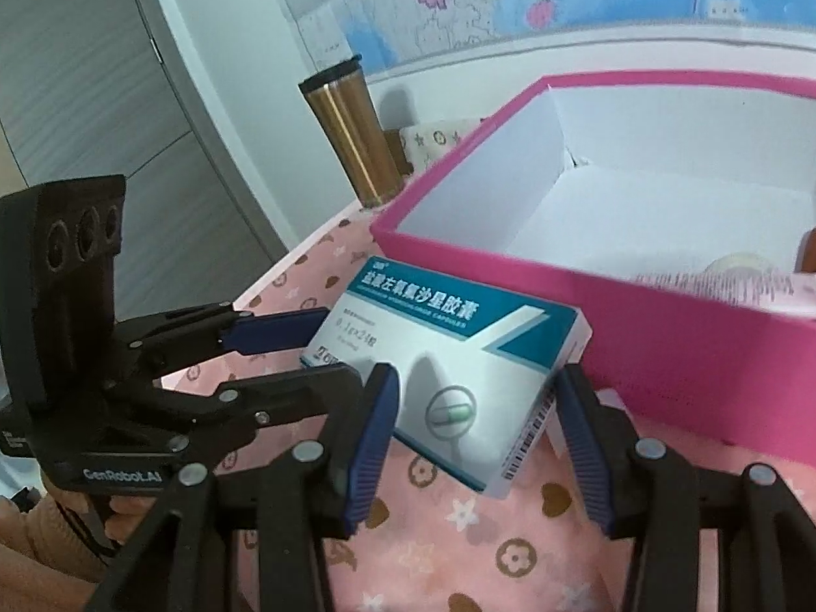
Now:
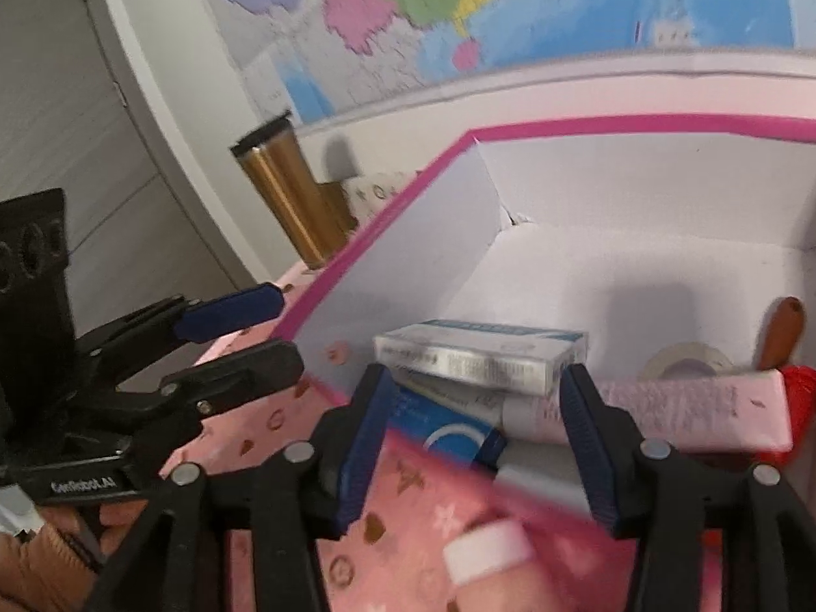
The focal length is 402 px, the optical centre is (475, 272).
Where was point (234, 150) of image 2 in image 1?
[302, 86]
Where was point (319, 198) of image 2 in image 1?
[382, 139]
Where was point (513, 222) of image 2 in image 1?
[575, 163]
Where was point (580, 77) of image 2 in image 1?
[644, 38]
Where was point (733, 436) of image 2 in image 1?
[793, 307]
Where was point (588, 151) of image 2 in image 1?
[651, 99]
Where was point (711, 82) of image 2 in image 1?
[754, 51]
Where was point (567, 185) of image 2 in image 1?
[629, 130]
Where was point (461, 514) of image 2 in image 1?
hidden
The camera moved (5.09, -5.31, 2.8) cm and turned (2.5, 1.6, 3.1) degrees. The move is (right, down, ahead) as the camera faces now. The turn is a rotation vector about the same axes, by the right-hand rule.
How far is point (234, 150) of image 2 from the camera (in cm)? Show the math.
Same point in image 1: (302, 86)
Lens distortion: too large to triangulate
Depth by eye: about 39.1 cm
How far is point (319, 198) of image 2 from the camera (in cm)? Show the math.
Same point in image 1: (382, 139)
Lens distortion: too large to triangulate
Depth by eye: about 47.0 cm
